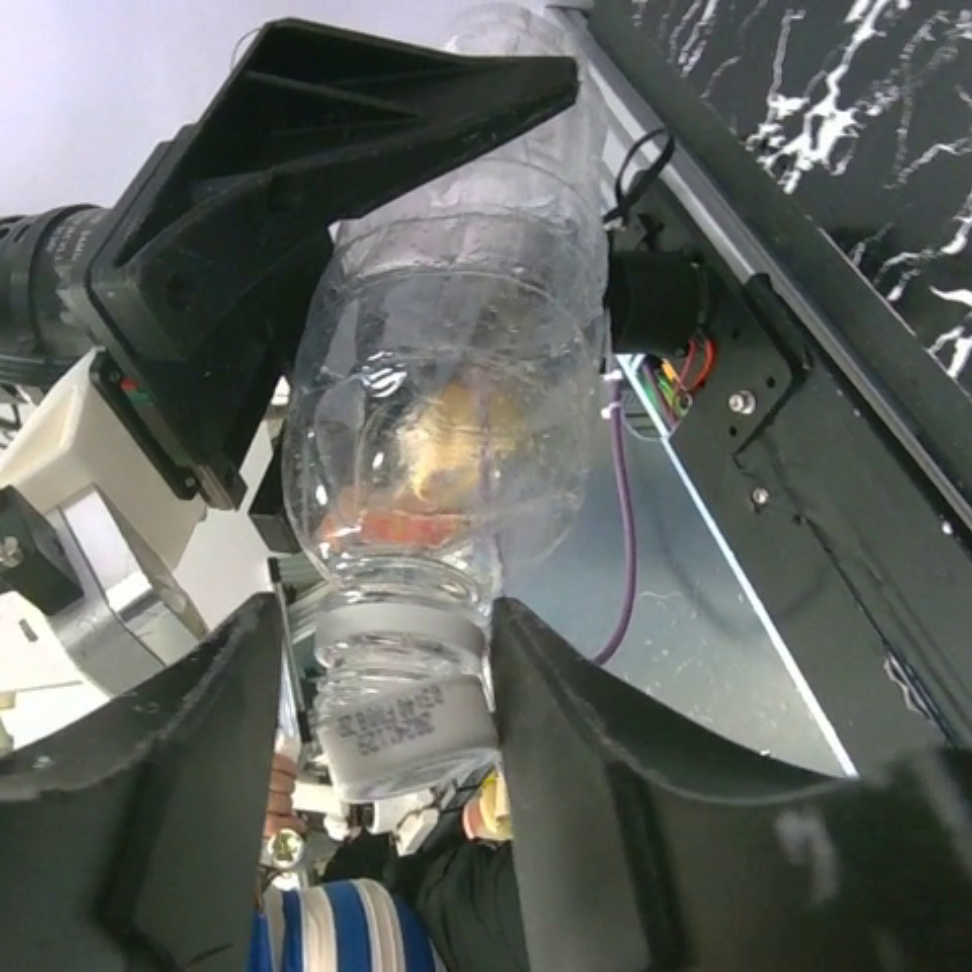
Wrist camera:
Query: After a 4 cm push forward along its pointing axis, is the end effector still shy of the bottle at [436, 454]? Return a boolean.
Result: false
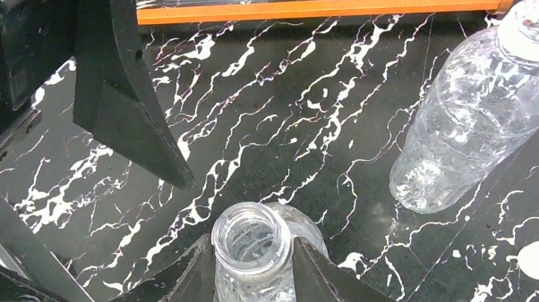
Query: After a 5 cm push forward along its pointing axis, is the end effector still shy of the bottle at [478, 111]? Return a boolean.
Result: true
